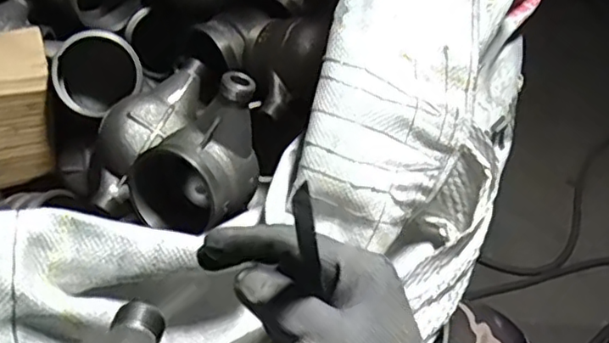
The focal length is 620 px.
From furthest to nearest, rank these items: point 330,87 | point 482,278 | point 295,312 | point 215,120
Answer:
point 482,278 > point 215,120 > point 330,87 > point 295,312

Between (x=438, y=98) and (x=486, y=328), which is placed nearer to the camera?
(x=438, y=98)

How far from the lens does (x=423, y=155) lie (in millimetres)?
410

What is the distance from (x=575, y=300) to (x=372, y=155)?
952mm

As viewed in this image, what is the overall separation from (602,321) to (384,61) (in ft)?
3.19

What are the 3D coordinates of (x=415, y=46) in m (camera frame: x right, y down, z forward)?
(0.071, -0.081, 0.401)

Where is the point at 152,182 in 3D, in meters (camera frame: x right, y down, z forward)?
(-0.118, 0.009, 0.481)

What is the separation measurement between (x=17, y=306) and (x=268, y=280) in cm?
14.8

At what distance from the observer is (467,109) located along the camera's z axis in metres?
0.41

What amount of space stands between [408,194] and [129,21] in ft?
1.31

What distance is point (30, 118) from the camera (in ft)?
1.85

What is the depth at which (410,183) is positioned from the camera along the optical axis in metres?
0.41

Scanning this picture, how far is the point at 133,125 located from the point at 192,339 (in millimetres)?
192

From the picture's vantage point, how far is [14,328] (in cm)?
33.8

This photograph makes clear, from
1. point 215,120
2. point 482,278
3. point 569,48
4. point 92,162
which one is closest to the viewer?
point 215,120

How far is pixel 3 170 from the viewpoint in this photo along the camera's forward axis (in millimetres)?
582

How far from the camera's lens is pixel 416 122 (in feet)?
1.32

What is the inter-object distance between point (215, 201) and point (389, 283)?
0.605 feet

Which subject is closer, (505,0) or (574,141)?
(505,0)

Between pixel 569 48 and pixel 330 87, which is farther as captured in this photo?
pixel 569 48

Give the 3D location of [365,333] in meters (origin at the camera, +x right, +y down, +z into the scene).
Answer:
(0.028, 0.073, 0.280)

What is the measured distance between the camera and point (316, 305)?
0.911ft

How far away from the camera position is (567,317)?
1178mm
